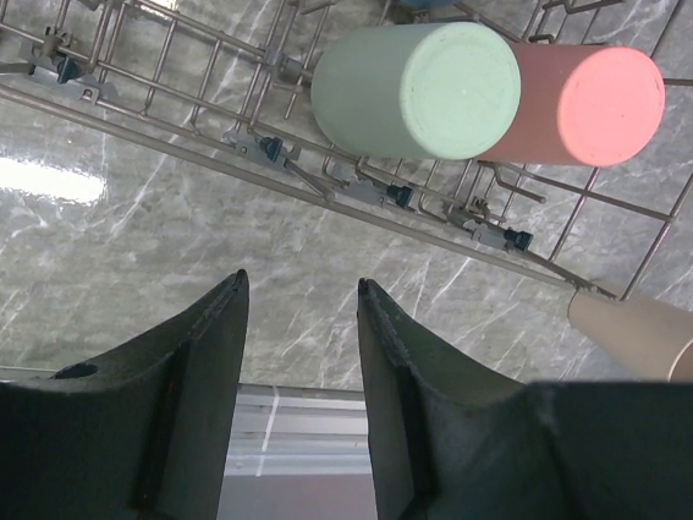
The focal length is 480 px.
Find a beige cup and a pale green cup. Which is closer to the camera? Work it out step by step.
Beige cup: pixel (661, 341), depth ≈ 42.6 cm
Pale green cup: pixel (410, 91), depth ≈ 20.9 cm
Depths: 20.9 < 42.6
Answer: pale green cup
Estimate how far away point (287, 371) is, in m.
0.44
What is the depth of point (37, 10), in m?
0.29
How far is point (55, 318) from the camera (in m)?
0.36
